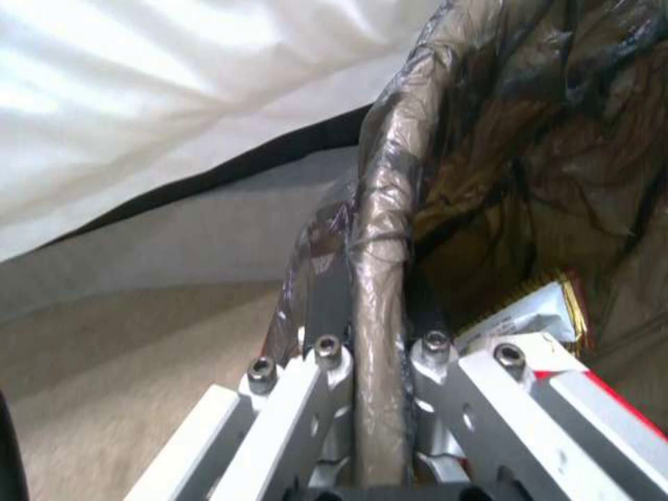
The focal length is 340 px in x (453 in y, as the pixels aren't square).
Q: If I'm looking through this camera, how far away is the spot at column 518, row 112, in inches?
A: 5.8 inches from the camera.
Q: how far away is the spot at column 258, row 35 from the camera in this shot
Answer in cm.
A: Around 28.6 centimetres.
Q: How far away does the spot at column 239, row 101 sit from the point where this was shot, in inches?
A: Approximately 12.7 inches.
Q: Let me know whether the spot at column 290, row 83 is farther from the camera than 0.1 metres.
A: Yes.
